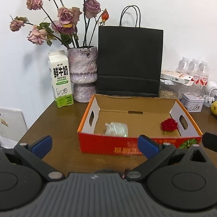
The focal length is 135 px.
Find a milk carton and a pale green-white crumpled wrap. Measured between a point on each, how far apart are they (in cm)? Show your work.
Milk carton: at (60, 79), depth ≈ 53.0 cm
Pale green-white crumpled wrap: at (116, 129), depth ≈ 34.2 cm
Difference across the image ≈ 25.5 cm
Depth difference = 53.0 − 34.2 = 18.8 cm
Distance = √(difference across the image² + depth difference²) = √(25.5² + 18.8²) = 31.7 cm
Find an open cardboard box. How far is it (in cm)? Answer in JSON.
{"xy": [129, 145], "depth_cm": 30.5}
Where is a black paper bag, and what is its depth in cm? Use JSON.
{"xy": [129, 62], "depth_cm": 49.8}
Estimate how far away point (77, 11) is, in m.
0.366
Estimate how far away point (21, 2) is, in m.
0.521
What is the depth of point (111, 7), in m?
0.497
